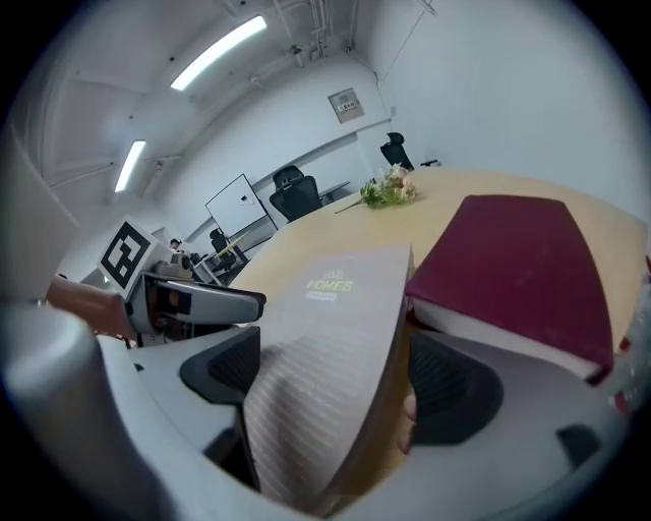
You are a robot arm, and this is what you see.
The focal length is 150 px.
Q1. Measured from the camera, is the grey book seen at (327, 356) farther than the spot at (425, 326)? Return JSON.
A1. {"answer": false}

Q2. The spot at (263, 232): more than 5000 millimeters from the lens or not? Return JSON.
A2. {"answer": false}

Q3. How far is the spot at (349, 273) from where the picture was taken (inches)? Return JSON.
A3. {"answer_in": 6.9}

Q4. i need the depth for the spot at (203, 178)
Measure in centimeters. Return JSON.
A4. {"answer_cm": 249.7}

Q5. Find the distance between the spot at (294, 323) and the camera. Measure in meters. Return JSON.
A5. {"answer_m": 0.147}

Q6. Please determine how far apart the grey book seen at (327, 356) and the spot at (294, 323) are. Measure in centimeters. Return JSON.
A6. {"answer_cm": 6.0}

